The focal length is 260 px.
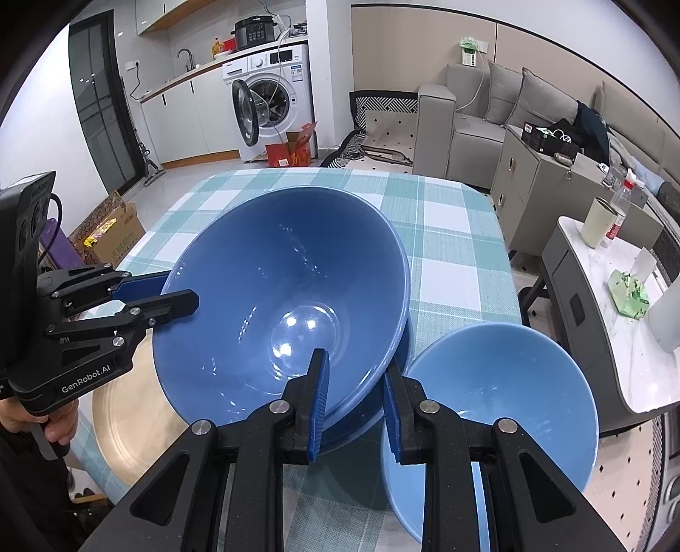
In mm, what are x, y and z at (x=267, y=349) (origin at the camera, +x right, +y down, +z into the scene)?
(-65, 43, 192)

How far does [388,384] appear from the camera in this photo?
3.71 inches

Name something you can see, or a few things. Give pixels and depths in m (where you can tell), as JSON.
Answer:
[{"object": "lighter blue bowl", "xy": [510, 404], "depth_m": 0.177}, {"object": "beige round plate", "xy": [128, 408]}]

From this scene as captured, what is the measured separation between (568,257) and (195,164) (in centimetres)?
268.2

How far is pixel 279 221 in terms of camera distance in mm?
188

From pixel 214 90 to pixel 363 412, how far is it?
2.171 meters

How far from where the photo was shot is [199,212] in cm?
44.9

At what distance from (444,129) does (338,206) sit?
125.5cm

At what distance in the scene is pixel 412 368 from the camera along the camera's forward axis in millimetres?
150

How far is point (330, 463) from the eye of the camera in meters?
0.189

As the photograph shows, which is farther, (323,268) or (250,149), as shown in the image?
(250,149)

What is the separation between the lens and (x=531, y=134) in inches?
22.21

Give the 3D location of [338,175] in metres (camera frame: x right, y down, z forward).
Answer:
(-0.028, -0.244, 0.496)

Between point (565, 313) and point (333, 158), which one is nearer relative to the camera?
point (565, 313)

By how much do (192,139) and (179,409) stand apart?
244.8 cm

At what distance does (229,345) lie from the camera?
0.586 feet

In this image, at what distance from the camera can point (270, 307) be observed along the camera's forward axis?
0.206m

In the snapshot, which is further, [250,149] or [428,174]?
[250,149]
